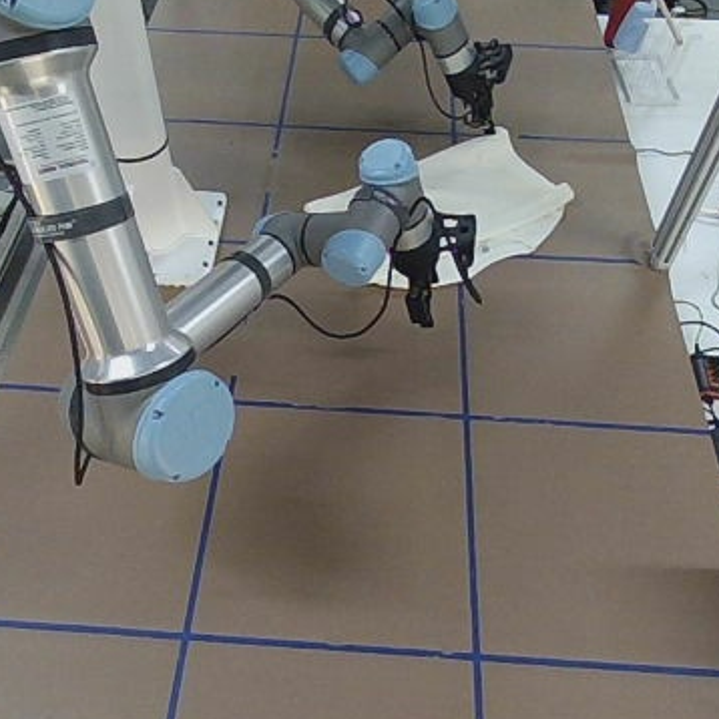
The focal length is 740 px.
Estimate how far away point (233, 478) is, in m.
1.166
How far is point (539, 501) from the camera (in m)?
1.144
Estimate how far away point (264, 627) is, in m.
1.026
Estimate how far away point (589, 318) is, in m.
1.366
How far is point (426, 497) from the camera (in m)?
1.147
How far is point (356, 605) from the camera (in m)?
1.046
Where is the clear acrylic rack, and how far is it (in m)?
(649, 75), 1.983 m
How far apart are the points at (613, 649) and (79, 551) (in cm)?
76.9
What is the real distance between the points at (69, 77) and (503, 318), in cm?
93.2
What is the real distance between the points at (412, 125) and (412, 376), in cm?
74.7
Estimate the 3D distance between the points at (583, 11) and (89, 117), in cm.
189.8
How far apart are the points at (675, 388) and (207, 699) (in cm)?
91.2
